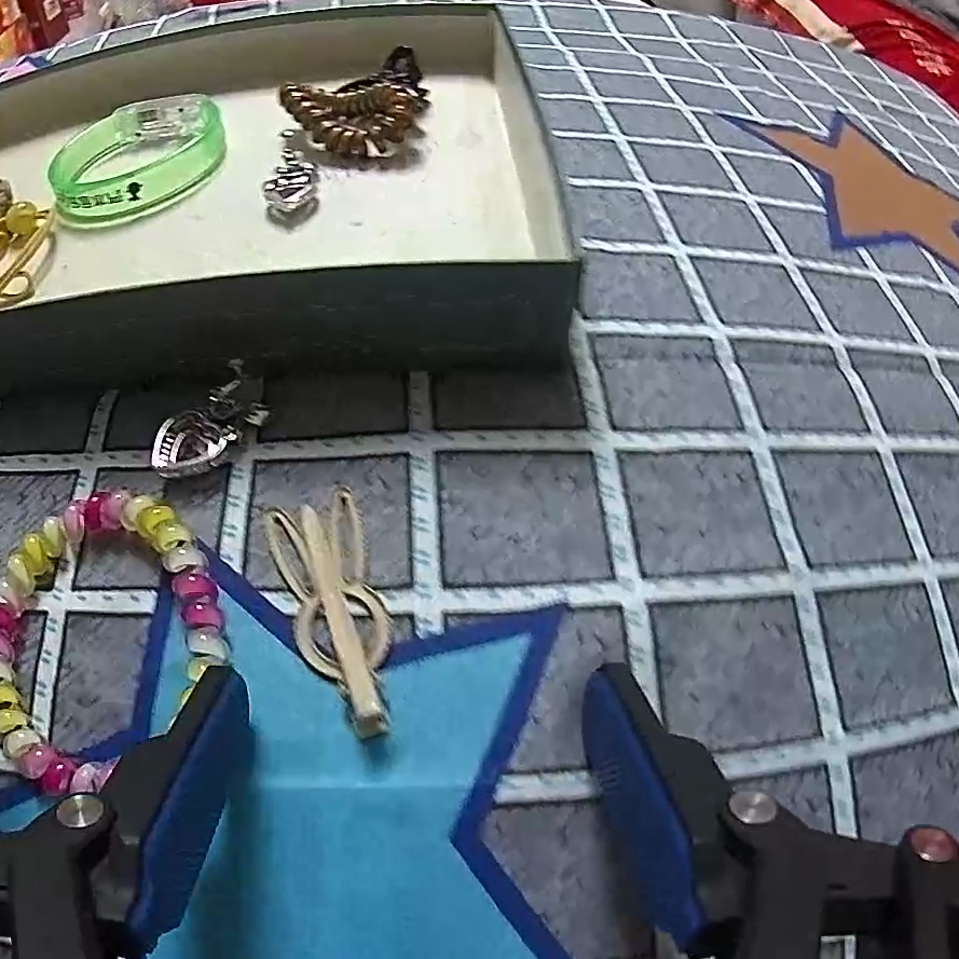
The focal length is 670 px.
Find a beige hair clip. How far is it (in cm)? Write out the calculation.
Position in the image: (332, 607)
Endpoints: (293, 630), (383, 603)
Size in the image = √((383 - 293)² + (630 - 603)²) = 94 px
Actual size ≈ 2.0 cm
Depth = focal length × actual size / size in the image = 670 × 2.0 / 94 = 14.3 cm
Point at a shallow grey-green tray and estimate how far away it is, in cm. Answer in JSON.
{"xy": [173, 336], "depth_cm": 15.4}
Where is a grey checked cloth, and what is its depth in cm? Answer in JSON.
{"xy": [809, 466], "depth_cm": 15.0}
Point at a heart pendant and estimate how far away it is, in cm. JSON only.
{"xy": [199, 438], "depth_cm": 15.7}
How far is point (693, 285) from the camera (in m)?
0.185
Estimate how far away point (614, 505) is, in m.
0.147
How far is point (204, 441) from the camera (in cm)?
15.7
